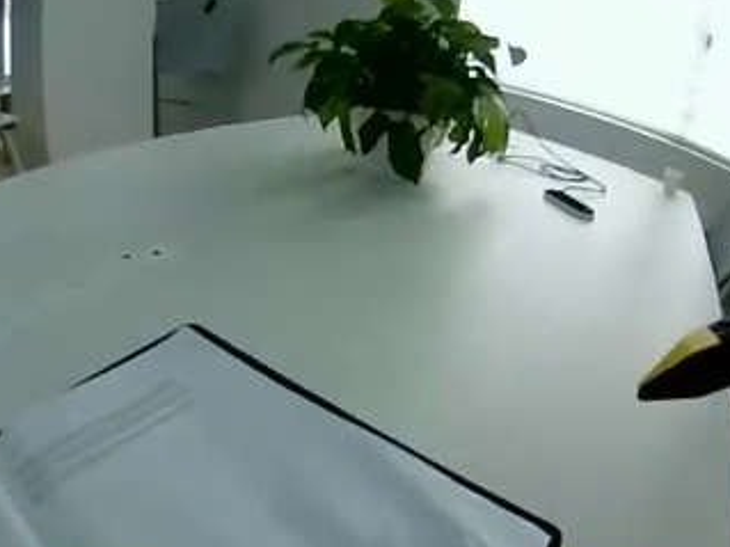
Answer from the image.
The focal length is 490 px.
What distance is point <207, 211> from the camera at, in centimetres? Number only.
61.6
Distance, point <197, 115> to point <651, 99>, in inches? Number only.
112.3
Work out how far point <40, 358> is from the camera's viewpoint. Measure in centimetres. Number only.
31.6
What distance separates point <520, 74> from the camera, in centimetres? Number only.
216.1
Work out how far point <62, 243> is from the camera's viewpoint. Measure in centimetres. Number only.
50.3
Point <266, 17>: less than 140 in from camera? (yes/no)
Yes.
